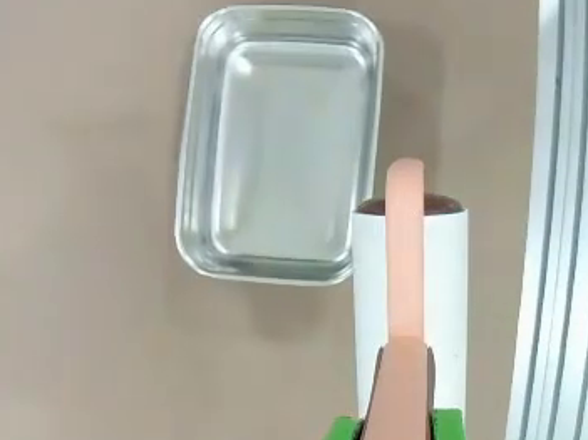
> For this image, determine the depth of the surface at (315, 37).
The surface at (315, 37) sits about 43.3 cm away.
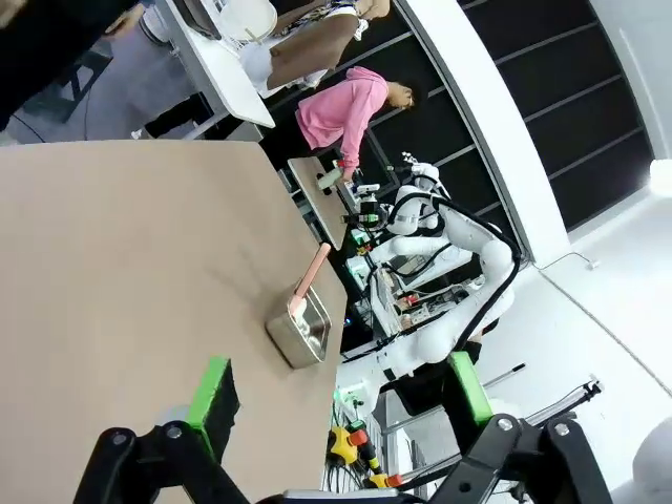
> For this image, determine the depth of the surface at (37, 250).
The surface at (37, 250) sits about 27.3 cm away.
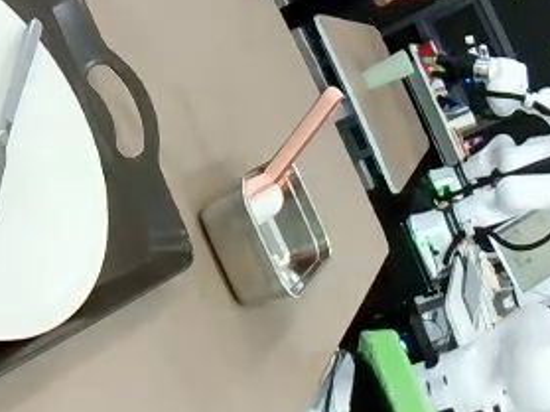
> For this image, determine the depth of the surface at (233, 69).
The surface at (233, 69) sits about 91.5 cm away.
